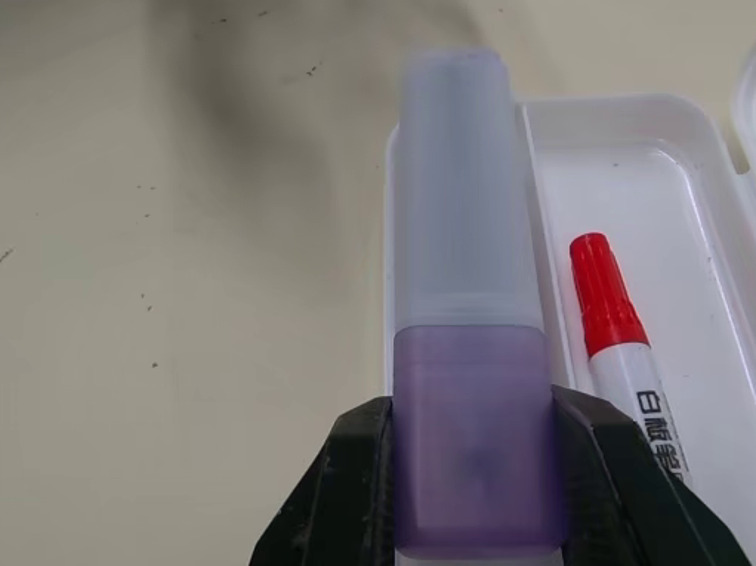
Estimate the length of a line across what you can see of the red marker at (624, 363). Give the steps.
Actual size ≈ 1.4 cm
Edges: (592, 374), (651, 355)
Apparent size = √((651 - 592)² + (374 - 355)²) = 62 px
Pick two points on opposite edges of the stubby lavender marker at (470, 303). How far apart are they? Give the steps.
Actual size ≈ 2.5 cm
Edges: (395, 305), (539, 303)
Apparent size = √((539 - 395)² + (305 - 303)²) = 144 px
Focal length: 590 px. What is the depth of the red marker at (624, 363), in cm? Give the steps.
Depth = focal length × actual size / apparent size = 590 × 1.4 / 62 = 13.3 cm
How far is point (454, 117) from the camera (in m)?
0.124
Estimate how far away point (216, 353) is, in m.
0.149
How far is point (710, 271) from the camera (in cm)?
15.1
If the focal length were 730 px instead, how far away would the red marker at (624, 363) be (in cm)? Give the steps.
Depth = focal length × actual size / apparent size = 730 × 1.4 / 62 = 16.5 cm
